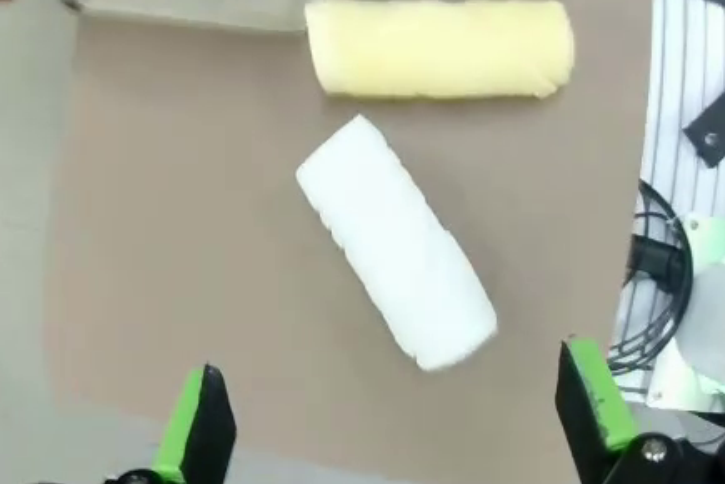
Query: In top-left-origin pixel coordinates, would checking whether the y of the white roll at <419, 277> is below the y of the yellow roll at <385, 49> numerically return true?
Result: no
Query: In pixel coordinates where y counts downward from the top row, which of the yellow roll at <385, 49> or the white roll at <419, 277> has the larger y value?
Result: the white roll
